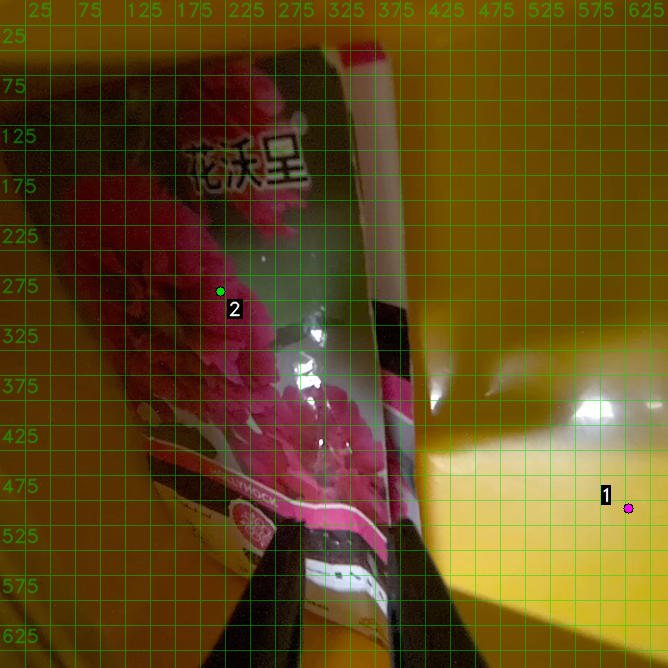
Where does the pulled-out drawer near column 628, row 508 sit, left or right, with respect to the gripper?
right
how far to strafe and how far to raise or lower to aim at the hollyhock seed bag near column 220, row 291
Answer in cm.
2.8 to the left and 4.5 up
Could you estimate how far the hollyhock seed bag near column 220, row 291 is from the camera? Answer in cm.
10.2
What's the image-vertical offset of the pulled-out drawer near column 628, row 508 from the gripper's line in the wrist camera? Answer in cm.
0.8 up
